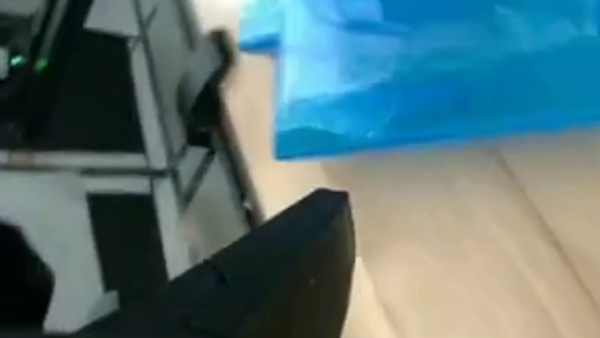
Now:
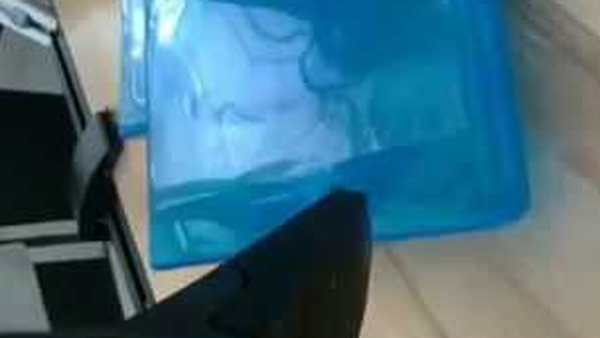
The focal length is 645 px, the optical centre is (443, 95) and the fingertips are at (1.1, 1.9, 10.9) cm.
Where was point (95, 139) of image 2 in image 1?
[207, 55]
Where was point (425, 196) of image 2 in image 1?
[544, 93]
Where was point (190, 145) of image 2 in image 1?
[321, 50]
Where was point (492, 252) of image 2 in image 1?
out of view
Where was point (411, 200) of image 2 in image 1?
[530, 97]
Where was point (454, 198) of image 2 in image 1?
[571, 95]
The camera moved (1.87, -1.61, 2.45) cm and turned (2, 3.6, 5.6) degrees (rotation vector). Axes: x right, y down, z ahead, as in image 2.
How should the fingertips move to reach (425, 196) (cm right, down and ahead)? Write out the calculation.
Match in image 1: (544, 93)
Lens distortion: small
Without the rotation = (544, 93) rotated by (-2, -3.6, -5.6) degrees = (503, 108)
Parallax in y = 108 - 196 = -88 px
Pixels from centre = 108 - 95 = 13 px
Depth = (focal length * move down - pixels from centre * move ahead) / parallax = (645 * (-1.61) - 13 * 2.45) / (-88) = (-1038.45 - 31.85) / (-88) = -1070.3 / (-88) = 12.2 cm
Right of the camera = (x - centre x) * depth / focal length = (425 - 443) * 12.2 / 645 = -0.3 cm
Down from the camera = (y - centre y) * depth / focal length = (196 - 95) * 12.2 / 645 = 1.9 cm
From the fingertips = (right, down, depth) - fingertips = (-0.3, 1.9, 12.2) - (1.1, 1.9, 10.9) = (-1.4, 0.0, 1.3) cm
Between the fingers? maybe
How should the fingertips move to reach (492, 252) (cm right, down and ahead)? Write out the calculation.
Match in image 1: out of view, so can't triangulate
Depth by eye ~ 13.4 cm
Right of the camera = (x - centre x) * depth / focal length = (492 - 443) * 13.4 / 645 = 1.0 cm
Down from the camera = (y - centre y) * depth / focal length = (252 - 95) * 13.4 / 645 = 3.3 cm
From the fingertips = (right, down, depth) - fingertips = (1.0, 3.3, 13.4) - (1.1, 1.9, 10.9) = (-0.1, 1.4, 2.5) cm
Between the fingers? no
